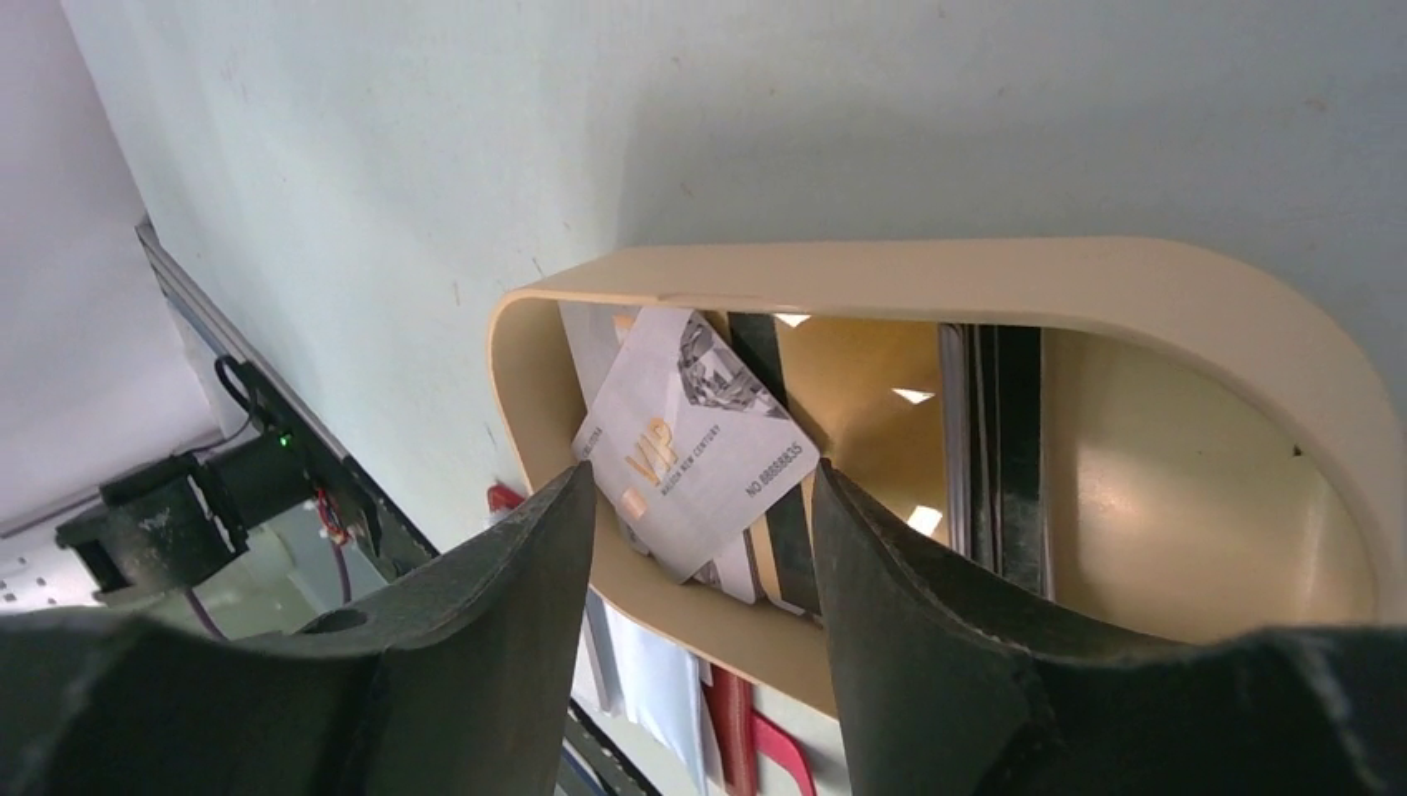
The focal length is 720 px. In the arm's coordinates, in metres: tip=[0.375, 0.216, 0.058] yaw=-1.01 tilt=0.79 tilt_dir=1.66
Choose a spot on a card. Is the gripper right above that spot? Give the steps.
Card: pixel (697, 436)
Spot straight below the gripper: (757, 440)
Gap right in the picture ~ -0.018 m
Gap up in the picture ~ -0.008 m
Picture right, in the arm's axes = (cos(yaw), sin(yaw)) = (cos(-1.01), sin(-1.01)) = (0.532, -0.847)
Picture up, in the arm's axes = (-sin(yaw), cos(yaw)) = (0.847, 0.532)
Move = gap right * picture right + gap up * picture up = -0.018 * (0.532, -0.847) + (-0.008) * (0.847, 0.532) = (-0.016, 0.011) m
Target = tip + move = (0.375, 0.216) + (-0.016, 0.011) = (0.359, 0.227) m
Length of the move = sqrt((-0.016)**2 + 0.011**2) = 0.019 m
Lined up (within 0.02 m)? 0.019 < 0.02, so yes
